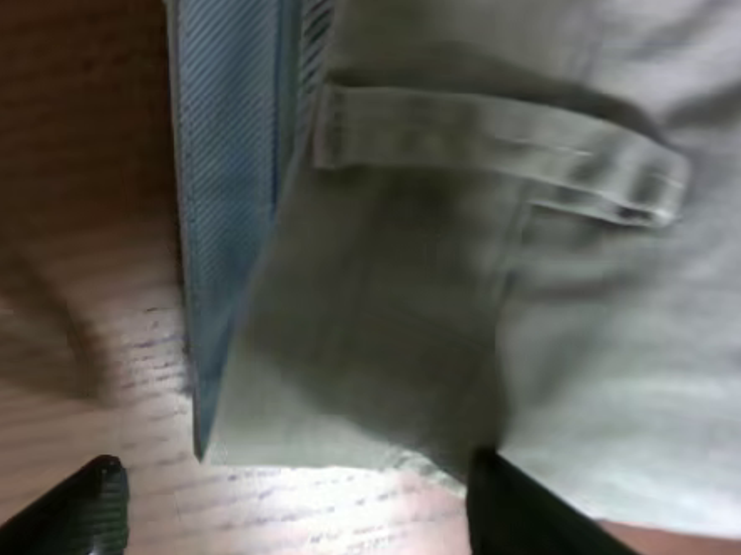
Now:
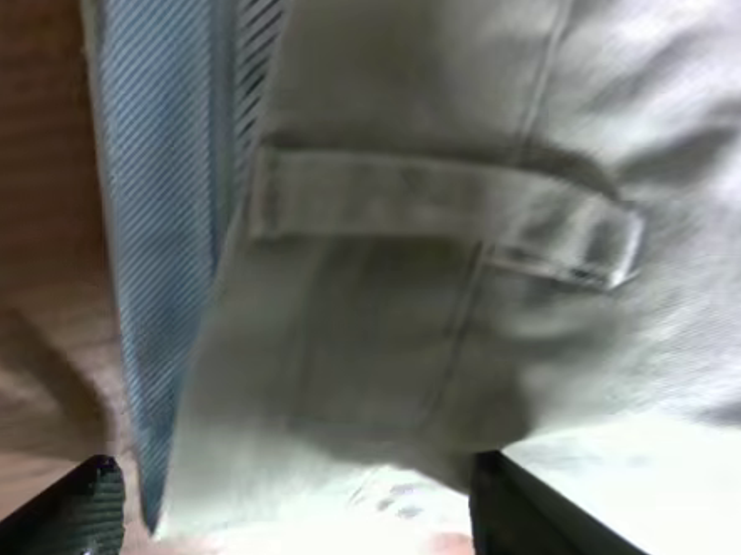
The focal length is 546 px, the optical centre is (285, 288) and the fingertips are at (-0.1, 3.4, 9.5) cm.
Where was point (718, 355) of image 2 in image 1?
out of view
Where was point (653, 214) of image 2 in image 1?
[697, 158]
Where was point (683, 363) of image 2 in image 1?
[725, 303]
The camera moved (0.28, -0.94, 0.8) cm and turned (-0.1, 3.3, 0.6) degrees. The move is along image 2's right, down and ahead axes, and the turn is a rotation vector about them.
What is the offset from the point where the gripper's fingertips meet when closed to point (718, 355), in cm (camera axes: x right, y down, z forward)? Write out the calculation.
Same point in image 1: out of view, so can't triangulate
Depth: about 9.3 cm
Right of the camera = (x - centre x) * depth / focal length = (718 - 285) * 9.3 / 546 = 7.4 cm
Down from the camera = (y - centre y) * depth / focal length = (355 - 288) * 9.3 / 546 = 1.1 cm
From the fingertips = (right, down, depth) - fingertips = (7.4, 1.1, 9.3) - (-0.1, 3.4, 9.5) = (7.5, -2.3, -0.2) cm
Is that point where the fingertips would close? no
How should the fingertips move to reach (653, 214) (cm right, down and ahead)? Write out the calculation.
Same point in image 1: (697, 158)
Lens distortion: small
Corrected for the turn = (697, 158) rotated by (0.1, -3.3, -0.6) degrees = (648, 158)
Disparity in y = 158 - 214 = -56 px
Pixels from centre = 158 - 288 = -130 px
Depth = (focal length * move down - pixels from centre * move ahead) / disparity = (546 * (-0.94) - (-130) * 0.8) / (-56) = (-513.24 - (-104)) / (-56) = -409.24 / (-56) = 7.3 cm
Right of the camera = (x - centre x) * depth / focal length = (653 - 285) * 7.3 / 546 = 4.9 cm
Down from the camera = (y - centre y) * depth / focal length = (214 - 288) * 7.3 / 546 = -1.0 cm
From the fingertips = (right, down, depth) - fingertips = (4.9, -1.0, 7.3) - (-0.1, 3.4, 9.5) = (5.0, -4.4, -2.2) cm
Is that point where the fingertips would close? no
